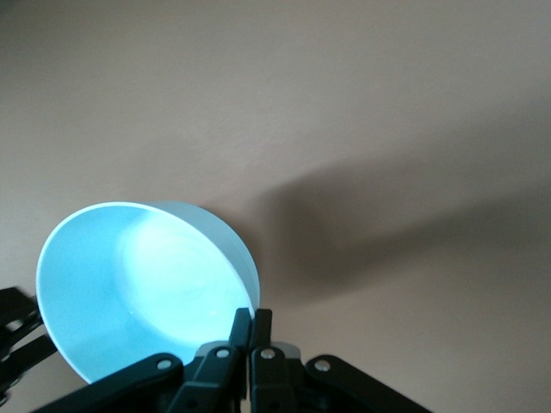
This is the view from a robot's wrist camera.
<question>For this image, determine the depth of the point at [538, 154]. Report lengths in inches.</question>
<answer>10.4 inches</answer>
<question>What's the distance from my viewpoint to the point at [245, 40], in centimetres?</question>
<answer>30.2 centimetres</answer>
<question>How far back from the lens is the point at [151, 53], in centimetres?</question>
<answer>32.7 centimetres</answer>
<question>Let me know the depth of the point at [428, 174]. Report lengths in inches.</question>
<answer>11.3 inches</answer>
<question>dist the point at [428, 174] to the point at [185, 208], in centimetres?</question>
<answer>21.6 centimetres</answer>
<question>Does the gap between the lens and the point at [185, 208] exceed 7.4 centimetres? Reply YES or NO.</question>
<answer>YES</answer>
